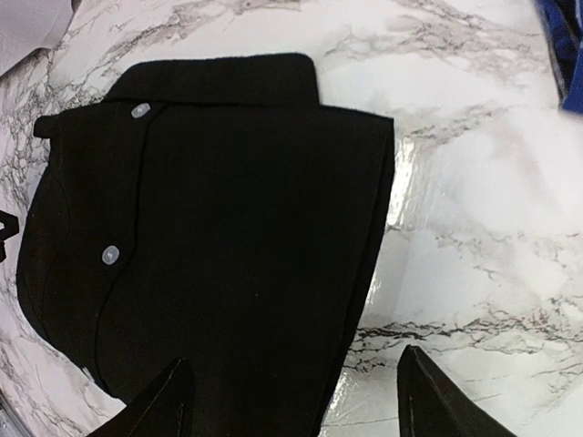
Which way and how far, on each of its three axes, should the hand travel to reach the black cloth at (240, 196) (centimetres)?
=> 2.2 centimetres left / 3.0 centimetres up / 8.0 centimetres forward
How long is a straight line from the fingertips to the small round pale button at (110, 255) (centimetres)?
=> 13.5 centimetres
